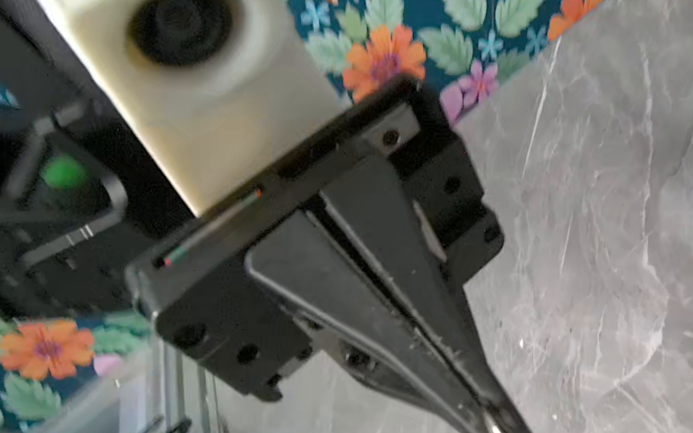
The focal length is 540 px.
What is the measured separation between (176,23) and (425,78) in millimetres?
631

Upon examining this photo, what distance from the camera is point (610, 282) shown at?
1.335 feet

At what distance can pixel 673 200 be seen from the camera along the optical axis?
1.337 feet

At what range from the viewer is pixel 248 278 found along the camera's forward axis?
0.17 metres

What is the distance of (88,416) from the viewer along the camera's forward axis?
795 millimetres

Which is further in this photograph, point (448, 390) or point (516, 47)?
point (516, 47)

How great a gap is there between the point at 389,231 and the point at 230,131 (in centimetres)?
4.8

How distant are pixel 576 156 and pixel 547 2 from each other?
284 mm

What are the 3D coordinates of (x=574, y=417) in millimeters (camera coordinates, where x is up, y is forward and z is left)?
(-141, 368, -165)

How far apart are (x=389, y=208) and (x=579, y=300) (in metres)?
0.33

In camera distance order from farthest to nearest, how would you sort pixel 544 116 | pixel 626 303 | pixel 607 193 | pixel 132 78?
pixel 544 116, pixel 607 193, pixel 626 303, pixel 132 78

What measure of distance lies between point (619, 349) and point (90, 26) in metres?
0.38

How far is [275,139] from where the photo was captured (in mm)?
172

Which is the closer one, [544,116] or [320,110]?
[320,110]

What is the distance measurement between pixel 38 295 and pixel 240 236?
130 mm

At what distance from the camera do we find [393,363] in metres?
0.13

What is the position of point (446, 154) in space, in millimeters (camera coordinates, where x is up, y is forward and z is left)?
(20, 184, -34)

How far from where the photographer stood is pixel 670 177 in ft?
1.39

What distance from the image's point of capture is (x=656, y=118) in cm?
47.0

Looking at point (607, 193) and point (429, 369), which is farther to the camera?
point (607, 193)

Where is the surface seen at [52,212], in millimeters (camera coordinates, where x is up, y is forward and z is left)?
(0, 244, 98)

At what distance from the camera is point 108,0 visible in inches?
4.15

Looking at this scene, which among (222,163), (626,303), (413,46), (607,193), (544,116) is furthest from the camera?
(413,46)
